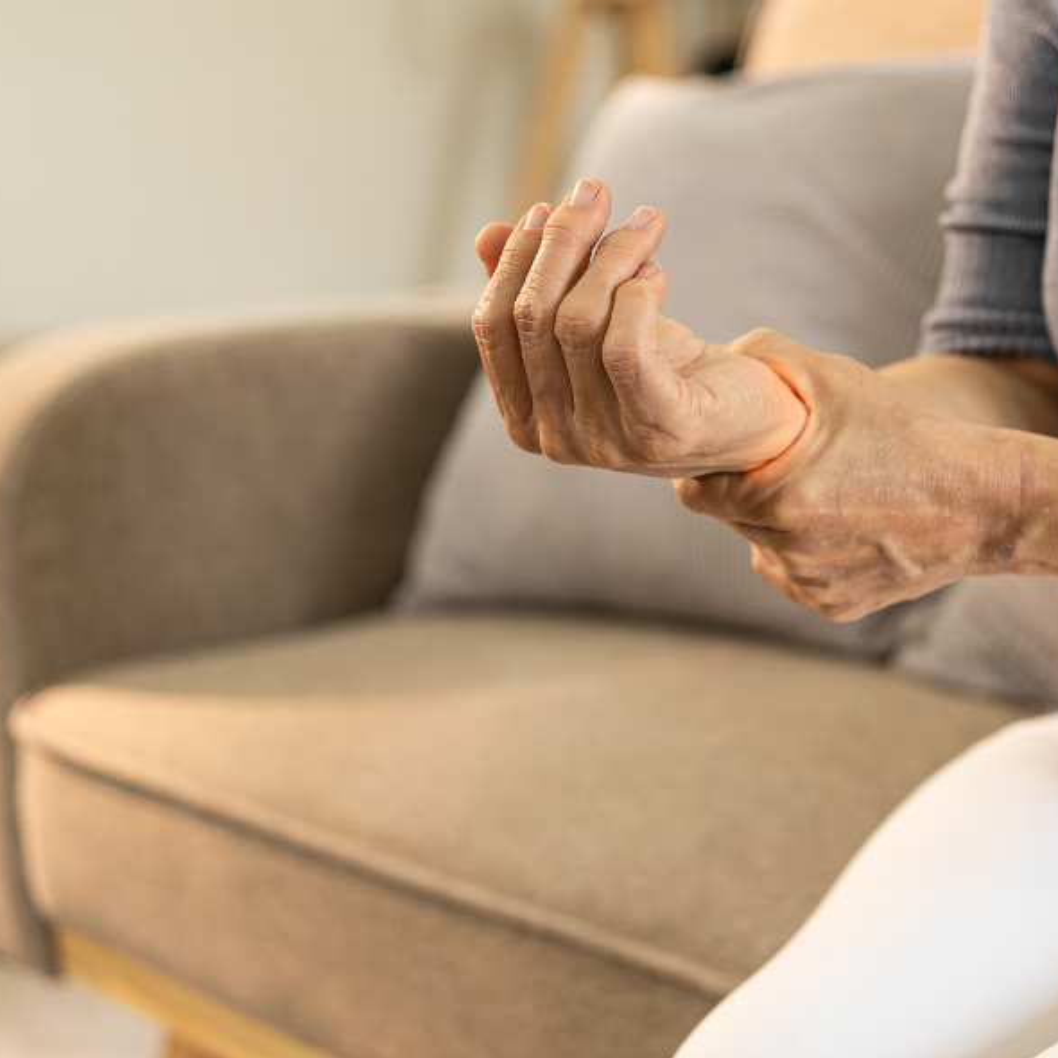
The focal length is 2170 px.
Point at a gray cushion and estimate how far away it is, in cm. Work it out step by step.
Location: (732, 262)
Edge pixels: (540, 599), (892, 65)
Apparent size = √((892 − 540)² + (599 − 65)²) = 640 px
Actual size ≈ 38.0 cm
Depth = focal length × actual size ÷ apparent size = 2170 × 38.0 ÷ 640 = 128.8 cm
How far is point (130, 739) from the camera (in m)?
1.164
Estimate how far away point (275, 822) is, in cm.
107.0
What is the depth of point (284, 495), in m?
1.377
